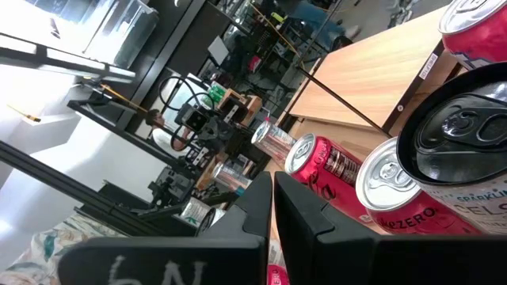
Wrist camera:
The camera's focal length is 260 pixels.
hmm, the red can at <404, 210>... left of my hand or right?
right
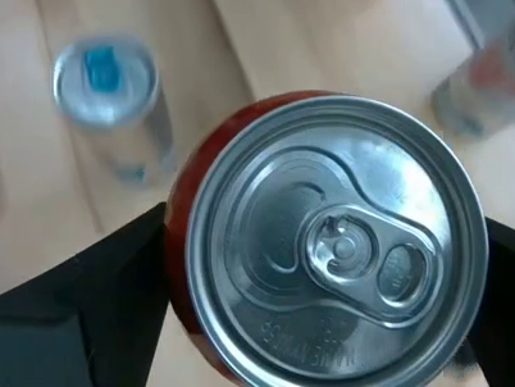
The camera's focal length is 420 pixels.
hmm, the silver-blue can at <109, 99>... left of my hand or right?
left
